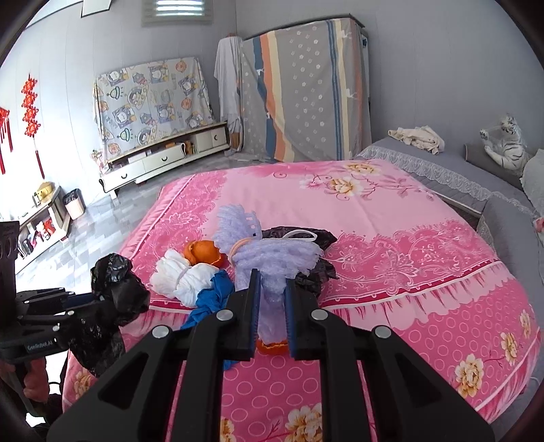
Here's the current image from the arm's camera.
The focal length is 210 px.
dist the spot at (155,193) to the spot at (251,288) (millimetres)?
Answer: 2259 millimetres.
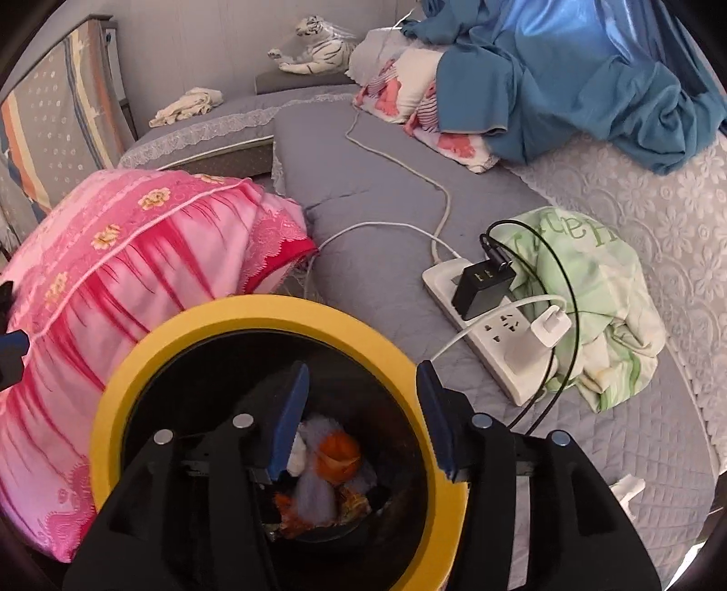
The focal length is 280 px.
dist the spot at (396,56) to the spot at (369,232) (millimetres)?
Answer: 1028 millimetres.
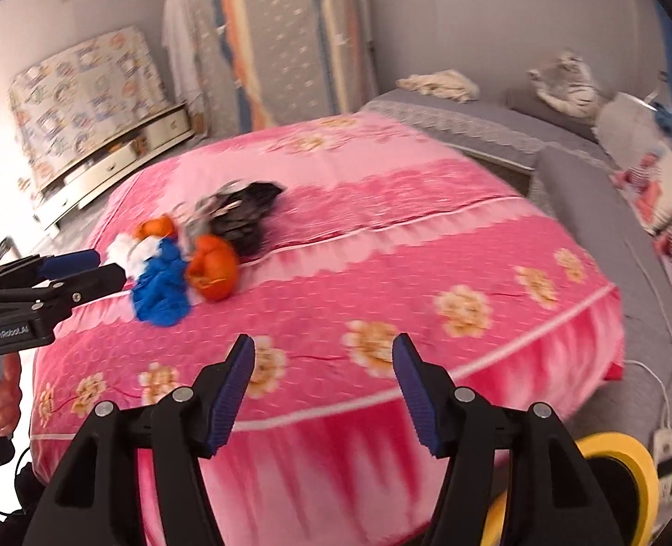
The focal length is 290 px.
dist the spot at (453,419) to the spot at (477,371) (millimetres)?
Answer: 132 millimetres.
